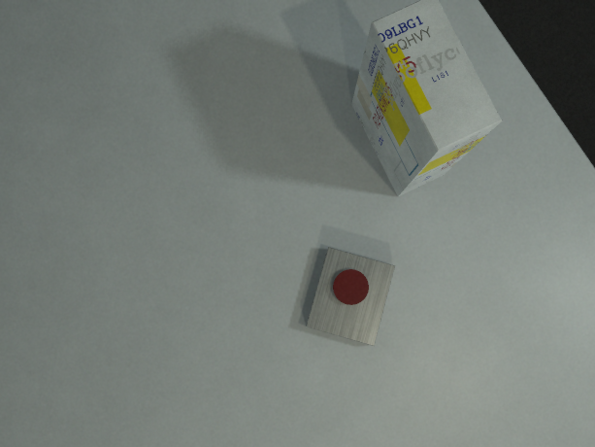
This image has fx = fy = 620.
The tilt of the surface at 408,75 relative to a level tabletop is 0 degrees.
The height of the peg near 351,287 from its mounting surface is 8 mm.
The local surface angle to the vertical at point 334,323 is 90 degrees.
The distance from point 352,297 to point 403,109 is 176 mm.
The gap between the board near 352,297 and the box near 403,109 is 63 mm.
